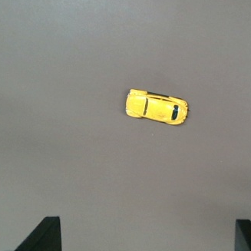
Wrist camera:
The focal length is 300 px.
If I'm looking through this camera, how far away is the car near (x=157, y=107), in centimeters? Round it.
I'd say 49 centimeters.
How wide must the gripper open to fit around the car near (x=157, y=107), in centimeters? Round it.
Probably around 4 centimeters.
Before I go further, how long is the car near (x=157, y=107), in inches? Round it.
around 4 inches
